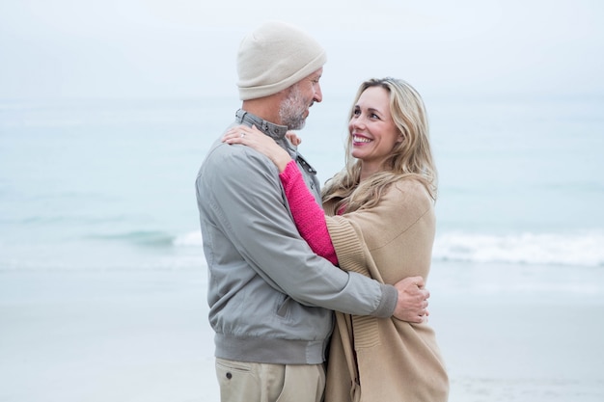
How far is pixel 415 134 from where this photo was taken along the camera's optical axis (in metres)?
2.84

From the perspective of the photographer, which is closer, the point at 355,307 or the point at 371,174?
the point at 355,307

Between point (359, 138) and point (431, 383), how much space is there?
91 cm

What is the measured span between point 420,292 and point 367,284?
25 centimetres

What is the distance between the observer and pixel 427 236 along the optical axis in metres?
2.73

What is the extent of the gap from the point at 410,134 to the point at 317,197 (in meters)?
0.40

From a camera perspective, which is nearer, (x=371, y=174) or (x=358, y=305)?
(x=358, y=305)

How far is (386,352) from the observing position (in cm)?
269

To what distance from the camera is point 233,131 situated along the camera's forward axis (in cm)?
251

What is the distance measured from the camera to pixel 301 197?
247 cm

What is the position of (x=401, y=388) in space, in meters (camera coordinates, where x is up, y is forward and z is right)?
(-0.65, 2.73, 0.34)

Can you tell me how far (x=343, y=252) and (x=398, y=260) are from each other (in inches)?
9.7

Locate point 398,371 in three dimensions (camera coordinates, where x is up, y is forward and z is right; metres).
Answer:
(-0.59, 2.73, 0.33)

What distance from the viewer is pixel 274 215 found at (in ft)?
7.77

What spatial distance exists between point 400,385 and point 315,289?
0.57 meters

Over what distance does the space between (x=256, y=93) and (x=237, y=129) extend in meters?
0.13

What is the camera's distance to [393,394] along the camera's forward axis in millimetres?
2699

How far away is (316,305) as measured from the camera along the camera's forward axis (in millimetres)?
2443

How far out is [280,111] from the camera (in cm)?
259

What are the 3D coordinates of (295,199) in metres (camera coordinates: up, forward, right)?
(0.01, 2.47, -0.02)
